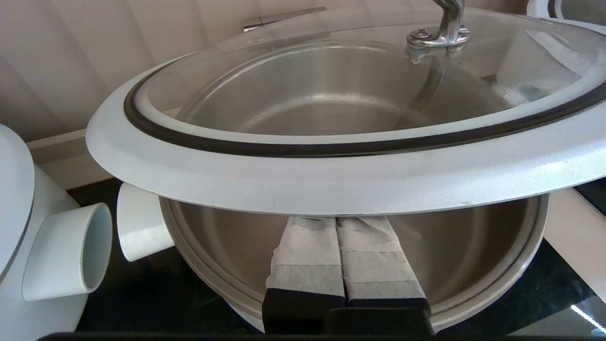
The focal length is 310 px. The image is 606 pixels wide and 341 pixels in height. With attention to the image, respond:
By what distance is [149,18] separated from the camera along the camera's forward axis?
365mm

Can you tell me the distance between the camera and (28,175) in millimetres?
242

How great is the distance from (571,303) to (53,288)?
1.496ft

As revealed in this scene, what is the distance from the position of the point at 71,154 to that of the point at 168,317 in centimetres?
27.5

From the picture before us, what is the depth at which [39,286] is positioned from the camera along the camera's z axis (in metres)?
0.224

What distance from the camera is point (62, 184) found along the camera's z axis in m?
0.386

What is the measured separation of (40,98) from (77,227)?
25.6 centimetres

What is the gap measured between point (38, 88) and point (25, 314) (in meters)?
0.291

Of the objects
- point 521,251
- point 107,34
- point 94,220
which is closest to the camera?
point 521,251

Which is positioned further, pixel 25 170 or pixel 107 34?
pixel 107 34

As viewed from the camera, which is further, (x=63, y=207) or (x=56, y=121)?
(x=56, y=121)

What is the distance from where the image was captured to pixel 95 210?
0.260 m

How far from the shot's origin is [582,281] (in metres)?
0.316

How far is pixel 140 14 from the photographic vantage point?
36.0cm

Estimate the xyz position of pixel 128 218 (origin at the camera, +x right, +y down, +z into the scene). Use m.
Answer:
(-0.139, 0.034, 0.247)

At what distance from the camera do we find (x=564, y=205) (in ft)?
1.214

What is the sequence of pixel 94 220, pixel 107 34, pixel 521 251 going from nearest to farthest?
pixel 521 251 < pixel 94 220 < pixel 107 34

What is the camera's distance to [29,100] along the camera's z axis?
39.2 centimetres

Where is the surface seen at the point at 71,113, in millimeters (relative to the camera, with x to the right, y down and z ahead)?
(-314, -84, 420)

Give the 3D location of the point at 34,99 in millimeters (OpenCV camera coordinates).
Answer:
(-341, -97, 393)

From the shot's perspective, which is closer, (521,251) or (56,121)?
(521,251)

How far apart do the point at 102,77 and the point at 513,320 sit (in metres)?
0.541

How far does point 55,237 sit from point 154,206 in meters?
0.076
